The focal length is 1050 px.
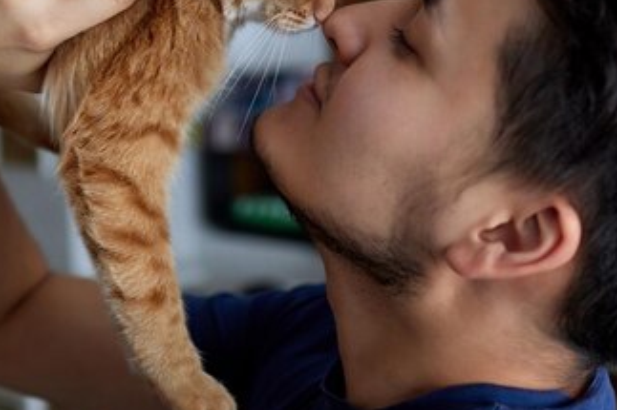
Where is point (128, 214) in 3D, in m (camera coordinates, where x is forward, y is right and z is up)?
(1.10, -0.19, -0.01)

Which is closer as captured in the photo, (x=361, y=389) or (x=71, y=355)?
(x=361, y=389)

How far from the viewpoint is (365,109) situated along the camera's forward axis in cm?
89

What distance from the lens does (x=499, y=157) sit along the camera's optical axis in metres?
0.87

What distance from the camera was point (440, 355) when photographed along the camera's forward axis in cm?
95

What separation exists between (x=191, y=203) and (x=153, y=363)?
154 inches

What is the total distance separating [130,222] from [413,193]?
1.10 feet

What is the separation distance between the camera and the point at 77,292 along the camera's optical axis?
1.24 metres

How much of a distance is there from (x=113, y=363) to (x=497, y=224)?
507 millimetres

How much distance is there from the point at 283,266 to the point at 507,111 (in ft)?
12.7

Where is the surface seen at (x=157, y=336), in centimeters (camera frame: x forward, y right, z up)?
(109, -15, -13)

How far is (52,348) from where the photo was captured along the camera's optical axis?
1.19 m

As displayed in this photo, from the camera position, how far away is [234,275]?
16.0ft

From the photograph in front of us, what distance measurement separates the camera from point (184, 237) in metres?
5.01

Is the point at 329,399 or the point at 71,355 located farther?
the point at 71,355

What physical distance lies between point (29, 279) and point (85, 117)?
244 millimetres

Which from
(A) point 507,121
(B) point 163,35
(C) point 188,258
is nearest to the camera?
(A) point 507,121

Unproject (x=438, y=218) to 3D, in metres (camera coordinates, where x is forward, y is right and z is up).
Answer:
(0.90, 0.11, -0.01)

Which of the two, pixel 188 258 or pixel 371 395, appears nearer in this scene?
pixel 371 395

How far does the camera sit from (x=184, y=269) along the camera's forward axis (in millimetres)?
4909

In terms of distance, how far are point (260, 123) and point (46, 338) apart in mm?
403

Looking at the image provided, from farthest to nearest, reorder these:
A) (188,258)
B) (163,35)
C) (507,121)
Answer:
(188,258) → (163,35) → (507,121)

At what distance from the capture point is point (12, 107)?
1.26 metres
